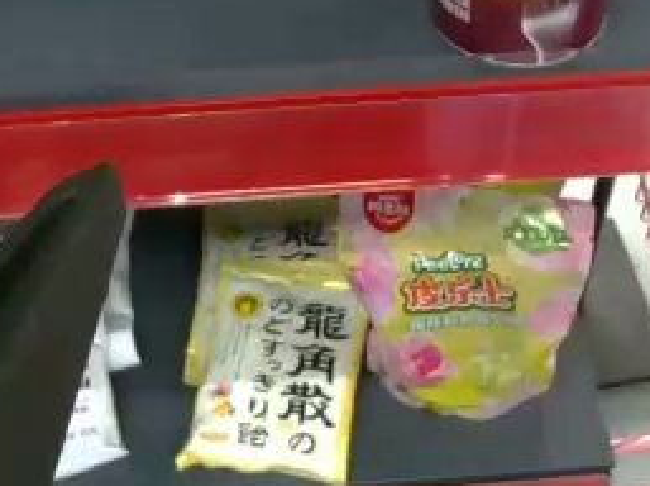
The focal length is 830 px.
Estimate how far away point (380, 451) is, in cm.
65.2
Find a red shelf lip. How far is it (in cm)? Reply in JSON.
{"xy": [519, 127], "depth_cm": 30.4}
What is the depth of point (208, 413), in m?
0.65
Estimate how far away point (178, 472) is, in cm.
64.9
